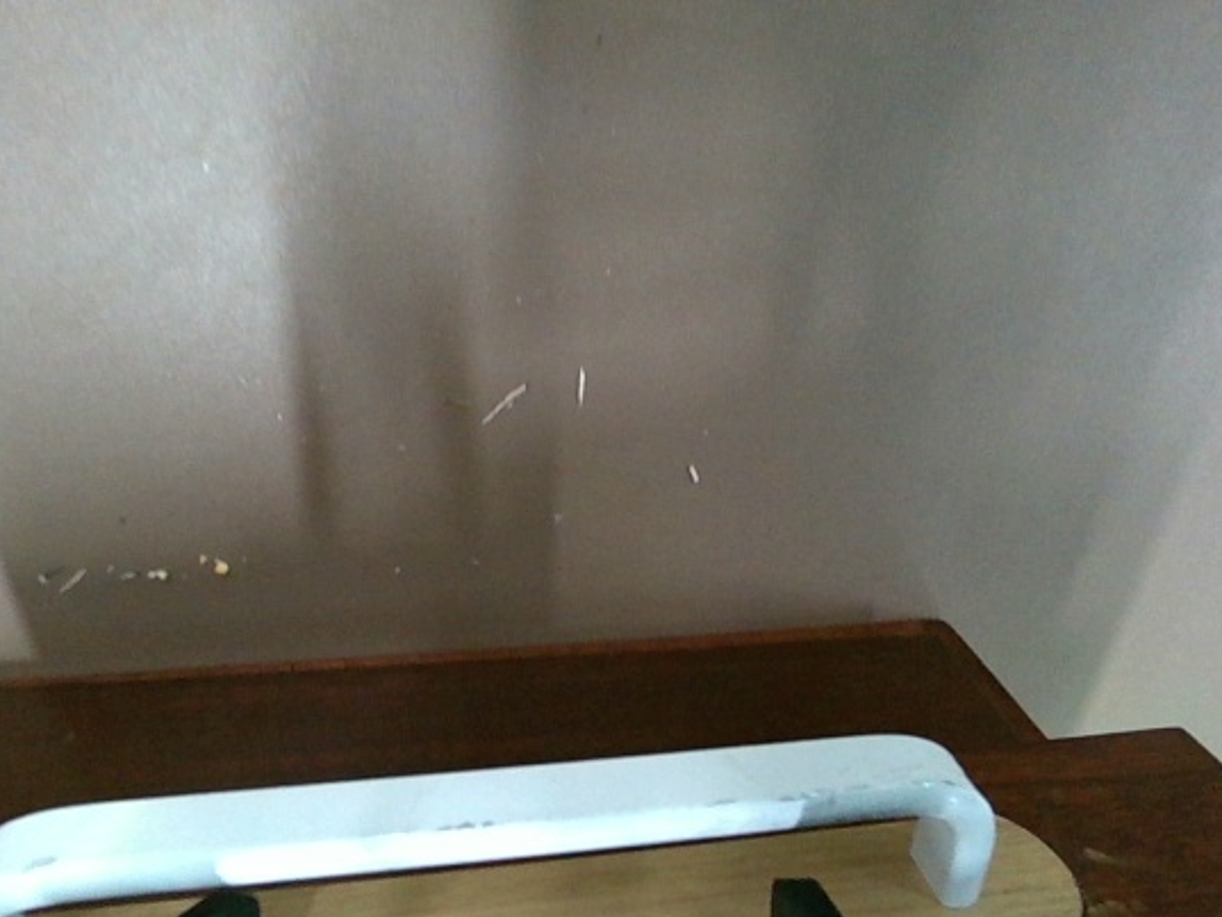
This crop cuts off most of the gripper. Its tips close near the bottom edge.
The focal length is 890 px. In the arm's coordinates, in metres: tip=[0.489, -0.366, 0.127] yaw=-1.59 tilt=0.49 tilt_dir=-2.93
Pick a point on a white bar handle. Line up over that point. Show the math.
White bar handle: pixel (469, 820)
Where the gripper would land: (513, 889)
Error right in the image ≈ -0.006 m
Error up in the image ≈ 0.029 m
Image right, in the arm's axes = (cos(yaw), sin(yaw)) = (cos(-1.59), sin(-1.59)) = (-0.019, -1.000)
Image up, in the arm's axes = (-sin(yaw), cos(yaw)) = (1.000, -0.019)
Move = error right × image right + error up × image up = -0.006 × (-0.019, -1.000) + 0.029 × (1.000, -0.019) = (0.029, 0.005) m
New position = tip + move = (0.489, -0.366) + (0.029, 0.005) = (0.518, -0.361) m
Distance to move = √(0.029² + 0.005²) = 0.029 m
Lined up to begin with (within 0.02 m)? 0.029 ≥ 0.02, so no
